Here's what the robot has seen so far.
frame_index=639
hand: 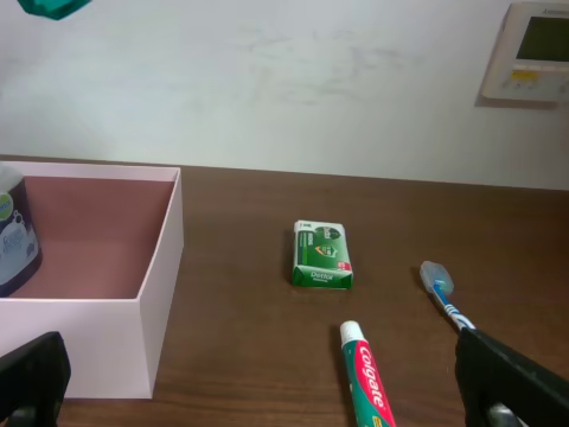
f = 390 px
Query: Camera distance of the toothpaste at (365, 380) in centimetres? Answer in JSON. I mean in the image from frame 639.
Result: {"value_cm": 27}
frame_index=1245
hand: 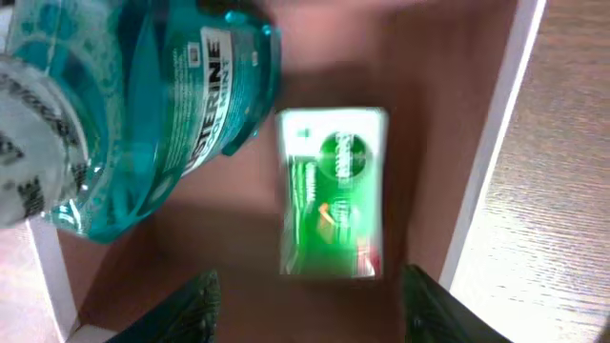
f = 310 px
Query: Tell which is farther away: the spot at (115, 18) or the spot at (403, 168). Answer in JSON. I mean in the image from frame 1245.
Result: {"value": "spot at (403, 168)"}
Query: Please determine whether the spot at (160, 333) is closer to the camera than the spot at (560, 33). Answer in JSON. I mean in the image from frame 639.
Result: {"value": true}
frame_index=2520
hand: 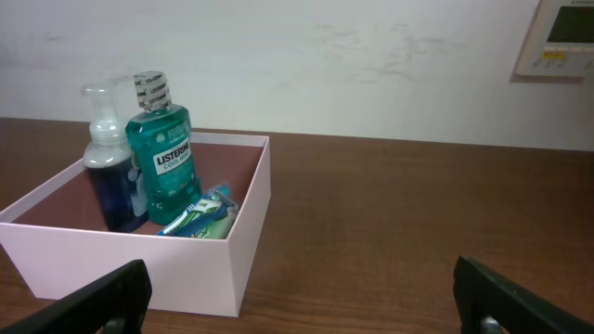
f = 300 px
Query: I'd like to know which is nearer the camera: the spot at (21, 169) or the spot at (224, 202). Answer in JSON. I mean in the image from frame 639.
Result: {"value": "spot at (21, 169)"}
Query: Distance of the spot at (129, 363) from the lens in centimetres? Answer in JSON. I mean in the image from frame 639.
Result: {"value_cm": 23}
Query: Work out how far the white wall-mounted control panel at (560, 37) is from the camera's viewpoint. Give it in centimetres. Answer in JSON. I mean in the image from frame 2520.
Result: {"value_cm": 49}
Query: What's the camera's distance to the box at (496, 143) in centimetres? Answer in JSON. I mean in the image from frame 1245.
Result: {"value_cm": 11}
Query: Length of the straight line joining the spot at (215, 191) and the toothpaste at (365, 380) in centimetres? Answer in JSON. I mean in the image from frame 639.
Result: {"value_cm": 35}
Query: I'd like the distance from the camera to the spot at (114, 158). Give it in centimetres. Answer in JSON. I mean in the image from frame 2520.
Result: {"value_cm": 32}
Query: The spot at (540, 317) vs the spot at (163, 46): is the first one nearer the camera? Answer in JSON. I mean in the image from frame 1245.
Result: {"value": false}
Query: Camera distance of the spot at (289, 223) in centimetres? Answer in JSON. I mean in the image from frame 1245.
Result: {"value_cm": 18}
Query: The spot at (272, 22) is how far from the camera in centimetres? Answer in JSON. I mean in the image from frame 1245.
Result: {"value_cm": 18}
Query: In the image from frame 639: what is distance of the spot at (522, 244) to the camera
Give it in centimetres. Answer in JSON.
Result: {"value_cm": 50}
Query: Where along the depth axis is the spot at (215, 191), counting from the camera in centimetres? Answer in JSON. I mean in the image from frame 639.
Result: {"value_cm": 54}
